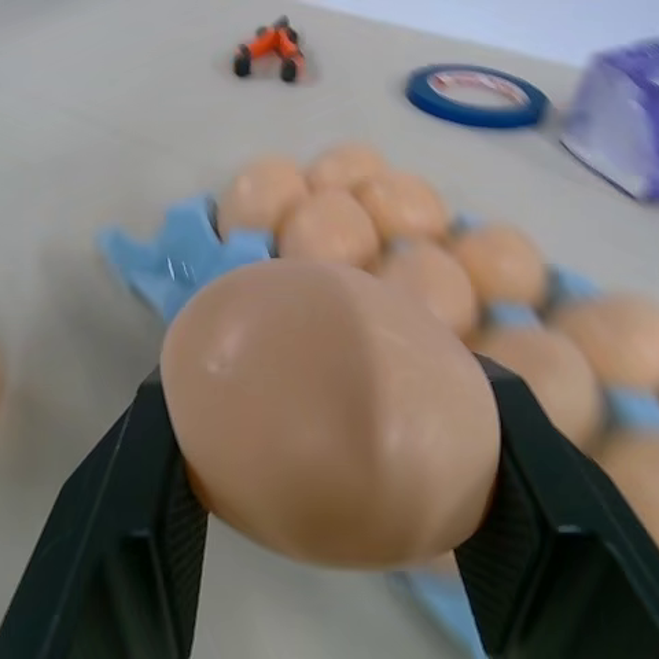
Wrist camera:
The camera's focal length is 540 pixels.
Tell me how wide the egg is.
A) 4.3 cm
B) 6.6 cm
A
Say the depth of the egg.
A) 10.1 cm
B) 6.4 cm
B
